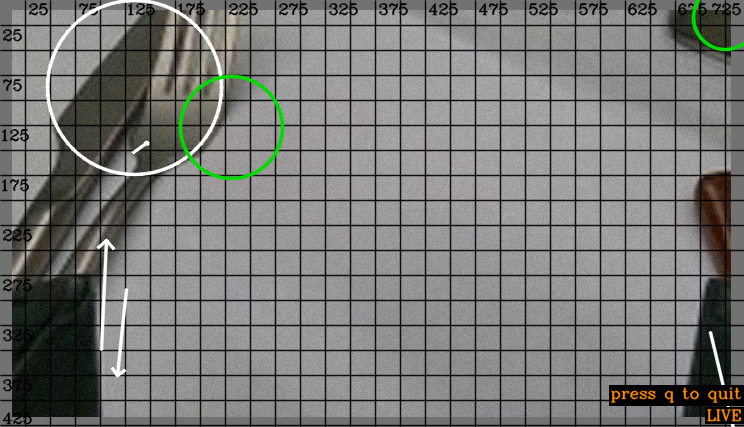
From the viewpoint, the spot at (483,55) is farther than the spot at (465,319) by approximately 0.060 metres.
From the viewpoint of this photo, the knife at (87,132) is 0.210 metres away.
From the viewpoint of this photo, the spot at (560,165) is 0.194 metres away.
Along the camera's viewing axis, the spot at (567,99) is 0.210 metres out.
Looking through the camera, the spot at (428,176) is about 0.195 metres away.
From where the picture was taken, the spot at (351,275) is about 0.175 metres away.
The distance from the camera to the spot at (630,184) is 0.187 metres.
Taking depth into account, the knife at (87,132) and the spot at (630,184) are 0.138 metres apart.
